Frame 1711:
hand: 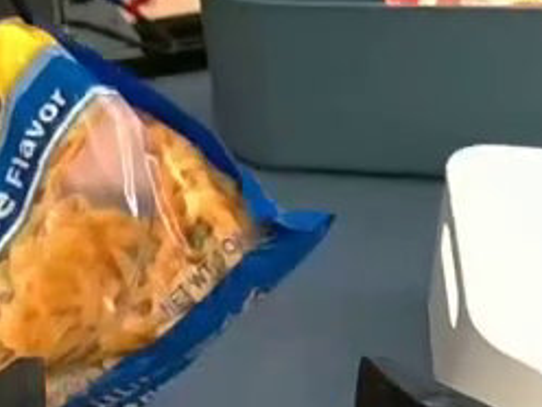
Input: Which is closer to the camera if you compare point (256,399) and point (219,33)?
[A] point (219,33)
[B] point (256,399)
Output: [B]
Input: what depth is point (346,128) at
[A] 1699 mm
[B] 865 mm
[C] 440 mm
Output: [C]
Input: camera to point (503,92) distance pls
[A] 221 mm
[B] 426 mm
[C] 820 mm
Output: [B]
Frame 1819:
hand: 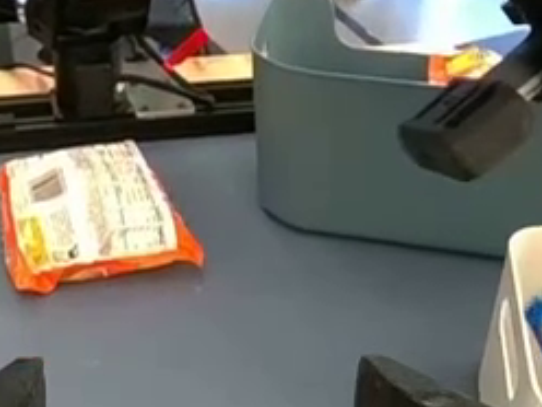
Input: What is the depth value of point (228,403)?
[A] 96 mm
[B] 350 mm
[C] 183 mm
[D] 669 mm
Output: [B]
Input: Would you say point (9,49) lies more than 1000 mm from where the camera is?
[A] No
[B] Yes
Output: [B]
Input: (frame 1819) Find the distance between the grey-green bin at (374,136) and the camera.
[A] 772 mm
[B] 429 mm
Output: [B]
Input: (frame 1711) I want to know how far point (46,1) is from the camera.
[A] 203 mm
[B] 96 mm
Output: [A]
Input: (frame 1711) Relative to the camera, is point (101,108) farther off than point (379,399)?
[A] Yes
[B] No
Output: [A]
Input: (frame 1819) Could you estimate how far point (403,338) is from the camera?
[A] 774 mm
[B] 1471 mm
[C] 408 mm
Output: [C]
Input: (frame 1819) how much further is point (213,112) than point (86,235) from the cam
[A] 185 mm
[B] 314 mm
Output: [A]
